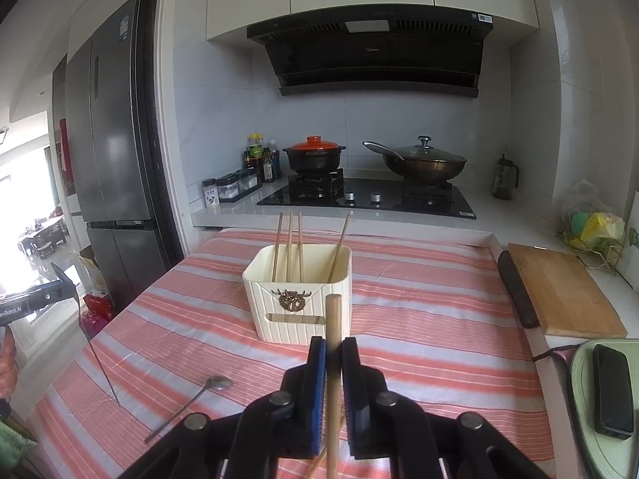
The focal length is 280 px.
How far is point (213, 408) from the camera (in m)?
0.34
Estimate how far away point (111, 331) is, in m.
0.46
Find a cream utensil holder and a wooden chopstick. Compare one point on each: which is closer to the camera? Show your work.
Cream utensil holder: at (265, 306), depth ≈ 41.3 cm
Wooden chopstick: at (334, 320), depth ≈ 12.7 cm
Depths: 12.7 < 41.3
Closer to the camera: wooden chopstick
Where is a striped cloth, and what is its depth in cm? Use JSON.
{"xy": [426, 320], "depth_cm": 47.6}
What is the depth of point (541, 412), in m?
0.28
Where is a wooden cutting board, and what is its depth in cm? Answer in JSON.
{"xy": [560, 293], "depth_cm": 39.2}
